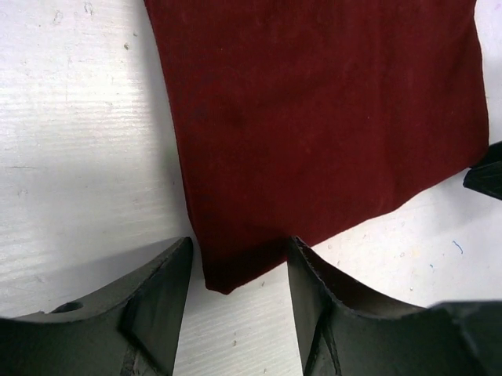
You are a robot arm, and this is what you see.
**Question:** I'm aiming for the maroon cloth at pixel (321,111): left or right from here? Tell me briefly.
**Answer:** My answer: right.

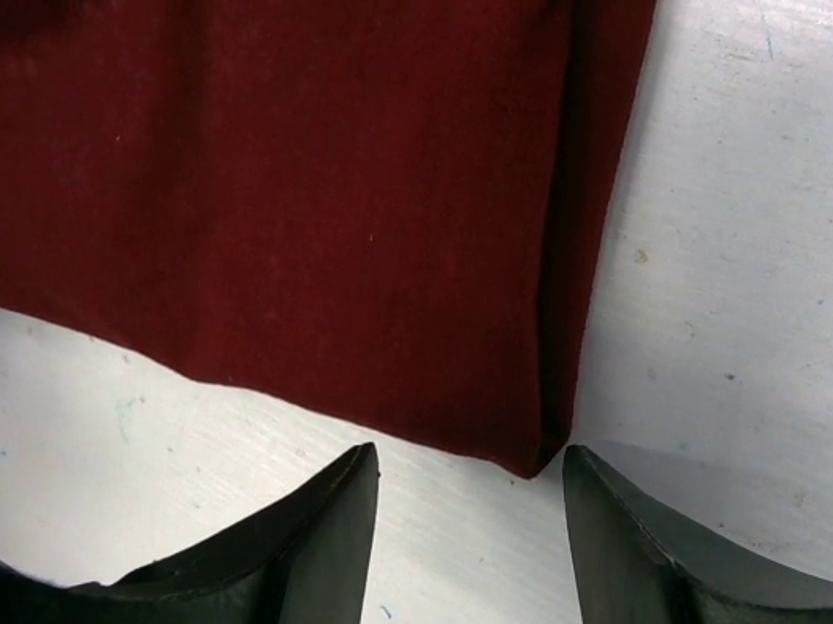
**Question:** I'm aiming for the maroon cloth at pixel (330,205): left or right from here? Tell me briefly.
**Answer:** My answer: left.

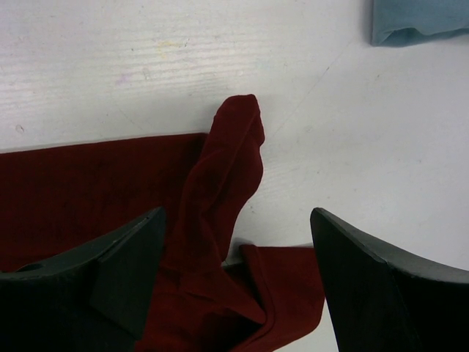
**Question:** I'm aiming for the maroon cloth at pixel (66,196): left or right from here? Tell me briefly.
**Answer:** My answer: left.

